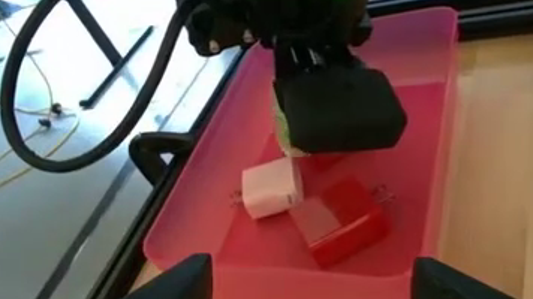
1. What's the lateral misalignment of the red plug block at <342, 222> relative to the jaws?
A. left 0.041 meters B. right 0.041 meters
B
2. Along the tool's pointing axis, how far past the tip is the red plug block at <342, 222>?
A. 0.205 meters B. 0.330 meters
A
